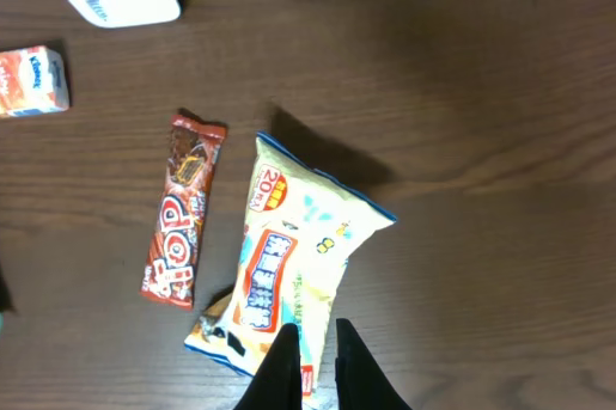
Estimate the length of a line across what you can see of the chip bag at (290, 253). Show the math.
Real size ≈ 19.4 cm
Edge pixels: (237, 369), (327, 175)
Apparent size = √((327 - 237)² + (369 - 175)²) = 214 px
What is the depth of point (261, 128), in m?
0.37
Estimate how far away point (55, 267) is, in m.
0.38
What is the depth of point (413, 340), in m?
0.38
